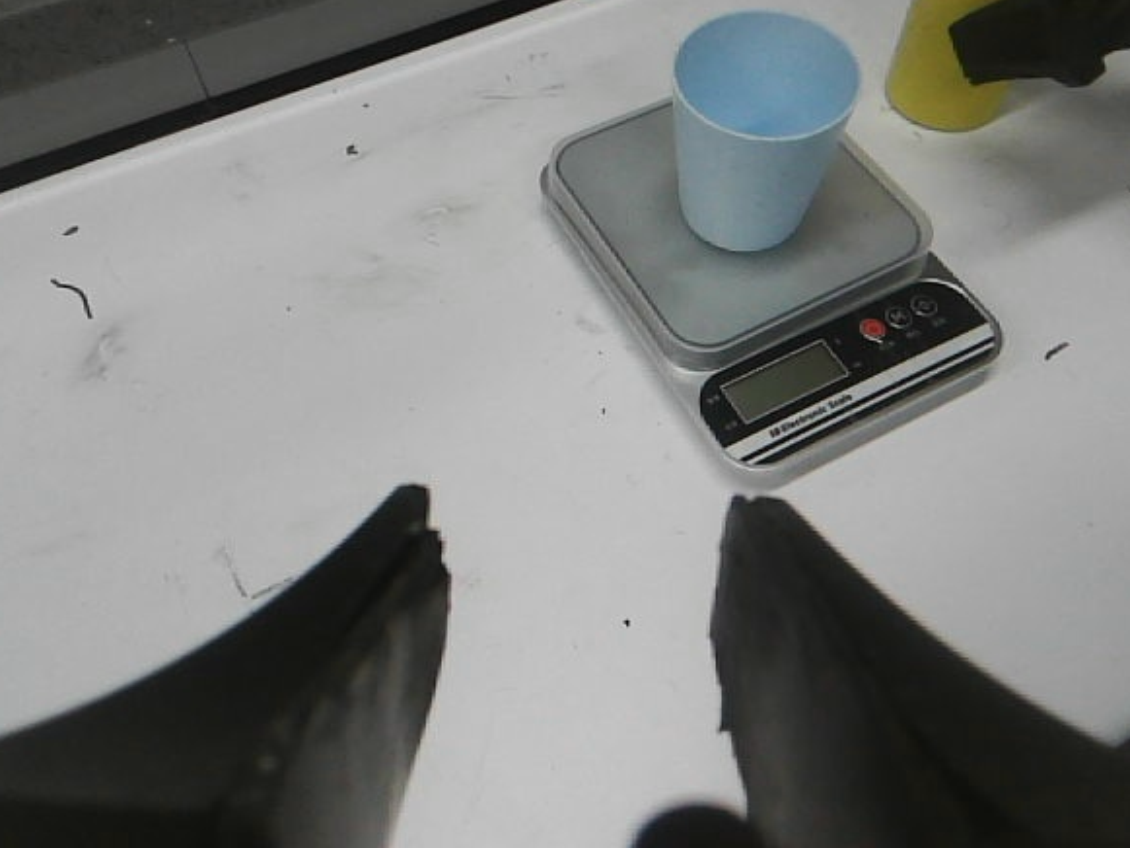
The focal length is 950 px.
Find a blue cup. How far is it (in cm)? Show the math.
Location: (765, 80)
Edge pixels: (766, 12), (766, 247)
Span in pixels = 247 - 12 = 235 px
Actual span ≈ 9.9 cm
Distance from the camera = focal length * actual span / span in pixels = 950 * 9.9 / 235 = 40.0 cm
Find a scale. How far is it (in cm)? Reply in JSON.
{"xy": [800, 347], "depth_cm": 42.4}
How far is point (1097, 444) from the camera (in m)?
0.421
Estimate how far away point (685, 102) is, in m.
0.371
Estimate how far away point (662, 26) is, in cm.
58.8
